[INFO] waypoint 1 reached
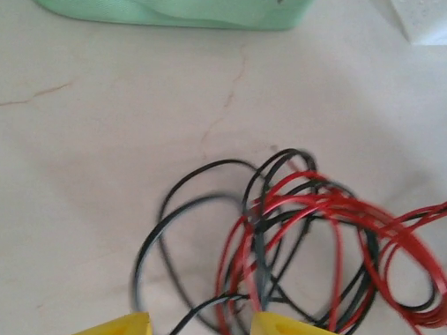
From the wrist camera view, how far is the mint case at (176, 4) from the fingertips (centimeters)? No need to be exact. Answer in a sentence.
The straight-line distance between the gripper tips and the mint case at (176, 4) is 23 centimeters.

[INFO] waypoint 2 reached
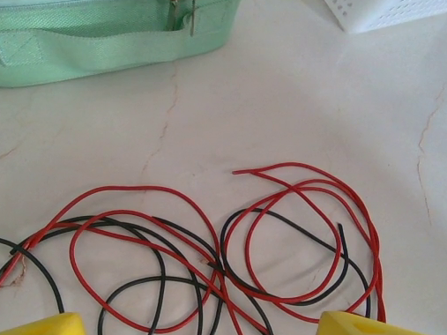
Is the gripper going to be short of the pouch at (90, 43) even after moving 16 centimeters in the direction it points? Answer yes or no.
yes

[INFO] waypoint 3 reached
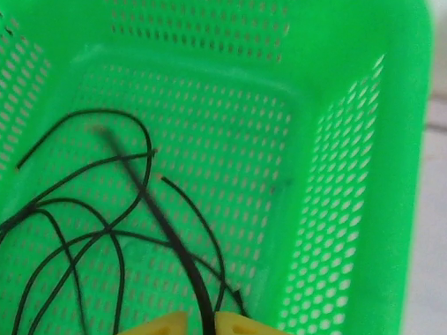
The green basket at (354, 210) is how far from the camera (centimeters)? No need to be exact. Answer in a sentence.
The distance from the camera to the green basket at (354, 210) comes out to 16 centimeters.

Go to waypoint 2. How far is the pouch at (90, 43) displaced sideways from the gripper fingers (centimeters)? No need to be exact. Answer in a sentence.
I need to move sideways to line up with the pouch at (90, 43), and the move is 8 centimeters to the left.

